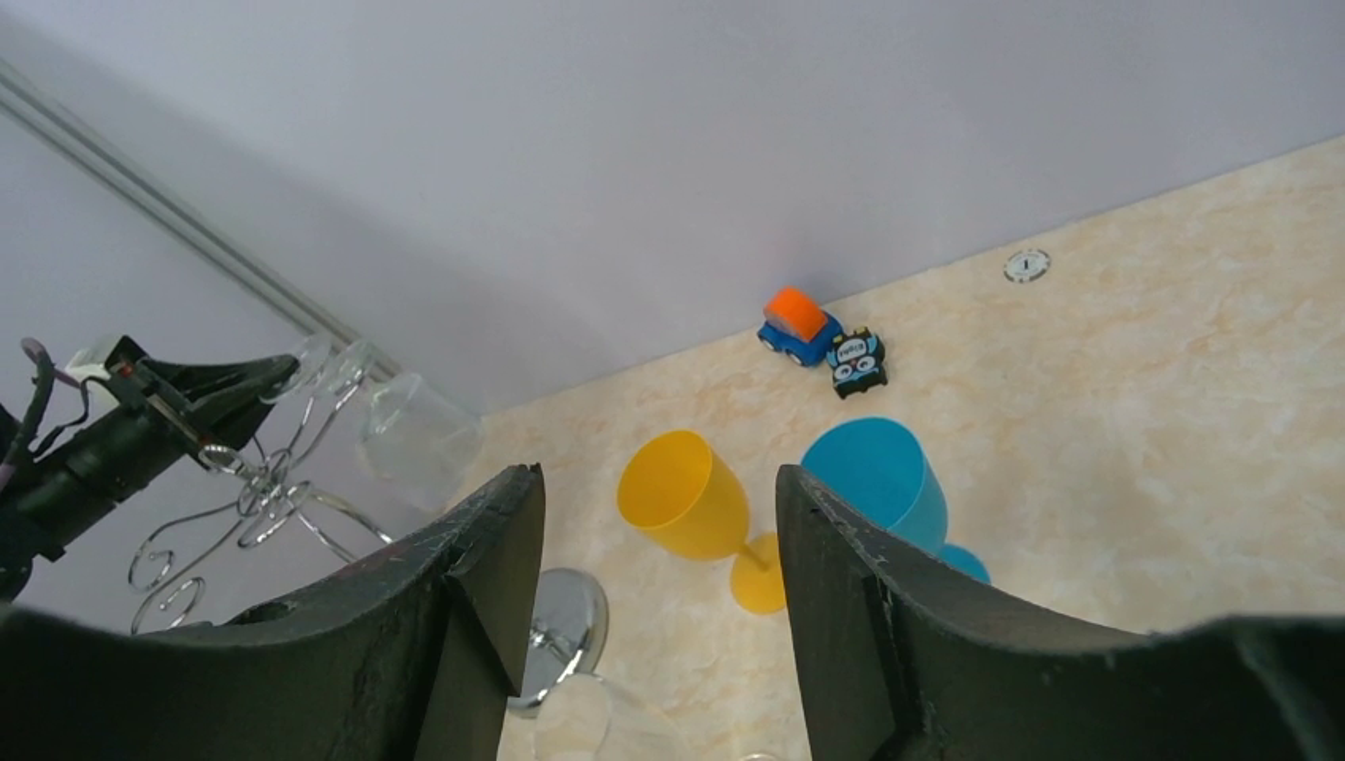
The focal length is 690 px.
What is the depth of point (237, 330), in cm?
83.2
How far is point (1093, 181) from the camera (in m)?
0.61
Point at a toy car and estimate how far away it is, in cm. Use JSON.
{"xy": [800, 328], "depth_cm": 68.7}
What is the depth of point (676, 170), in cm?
67.5
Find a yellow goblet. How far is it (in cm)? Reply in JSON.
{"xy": [693, 535], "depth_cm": 48.5}
